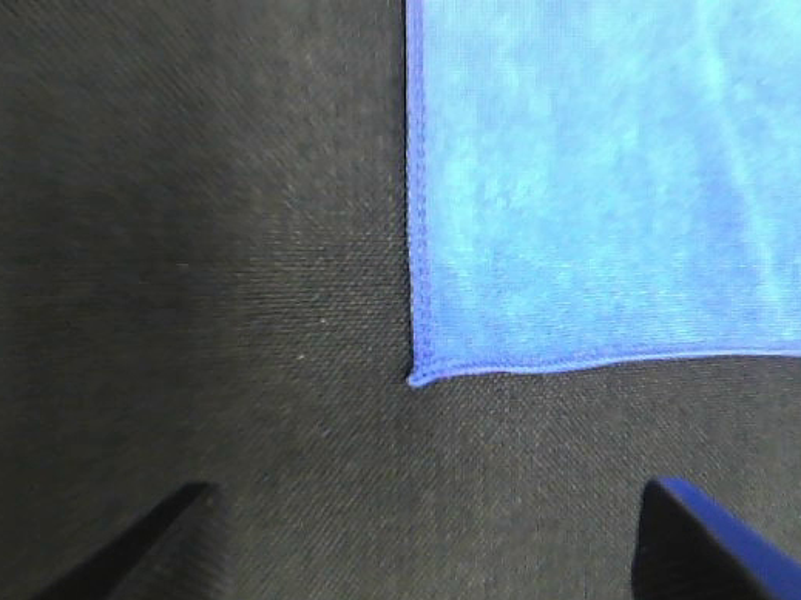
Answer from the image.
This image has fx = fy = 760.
Specify the displacement of the fingertips to the towel @ (x=648, y=178), resolved along the gripper's left-right, up-down and forward-back axes.
a: left: 73 millimeters / up: 32 millimeters / forward: 148 millimeters b: left: 73 millimeters / down: 32 millimeters / forward: 148 millimeters c: right: 73 millimeters / down: 32 millimeters / forward: 148 millimeters d: right: 73 millimeters / up: 32 millimeters / forward: 148 millimeters
=> d
